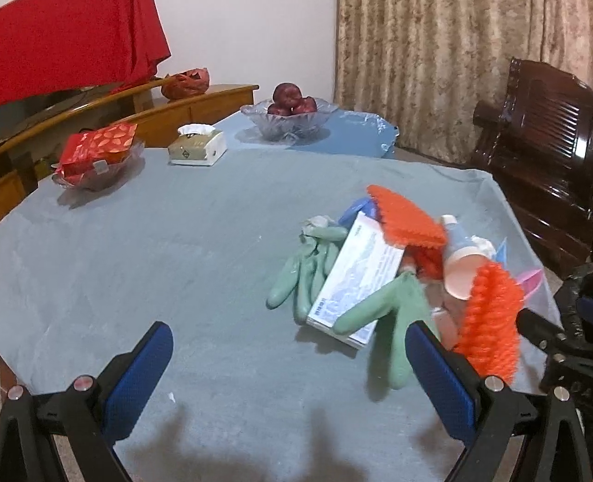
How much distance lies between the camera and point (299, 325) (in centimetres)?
26.3

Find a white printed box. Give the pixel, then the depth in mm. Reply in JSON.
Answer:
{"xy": [357, 277], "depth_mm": 238}

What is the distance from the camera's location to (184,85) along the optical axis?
1.185 meters

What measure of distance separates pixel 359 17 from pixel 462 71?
40.08 inches

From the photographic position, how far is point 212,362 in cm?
22.9

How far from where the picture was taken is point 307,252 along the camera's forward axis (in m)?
0.312

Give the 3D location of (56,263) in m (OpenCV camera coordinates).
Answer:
(-0.388, 0.034, 0.334)

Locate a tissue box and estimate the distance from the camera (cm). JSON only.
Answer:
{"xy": [197, 145], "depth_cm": 57.2}

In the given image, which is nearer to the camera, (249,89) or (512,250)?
(512,250)

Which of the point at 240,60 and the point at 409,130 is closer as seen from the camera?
the point at 240,60

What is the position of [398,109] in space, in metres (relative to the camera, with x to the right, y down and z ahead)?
(0.861, -1.107, 2.092)

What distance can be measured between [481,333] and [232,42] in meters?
2.054

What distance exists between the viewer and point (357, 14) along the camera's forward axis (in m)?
1.861

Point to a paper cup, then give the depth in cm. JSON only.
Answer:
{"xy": [465, 267], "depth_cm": 22.1}

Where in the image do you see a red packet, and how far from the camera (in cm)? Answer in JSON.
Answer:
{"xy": [97, 157], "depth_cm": 48.1}

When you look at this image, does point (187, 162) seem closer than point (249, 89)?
Yes

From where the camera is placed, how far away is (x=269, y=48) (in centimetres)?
176.3

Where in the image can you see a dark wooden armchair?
(550, 152)

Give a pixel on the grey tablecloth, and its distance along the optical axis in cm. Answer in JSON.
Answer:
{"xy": [127, 267], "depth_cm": 33.0}

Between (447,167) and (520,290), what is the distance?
1.300 ft

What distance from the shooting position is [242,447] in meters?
0.167

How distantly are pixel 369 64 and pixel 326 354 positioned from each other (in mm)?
2523

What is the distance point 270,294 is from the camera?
28.7 centimetres
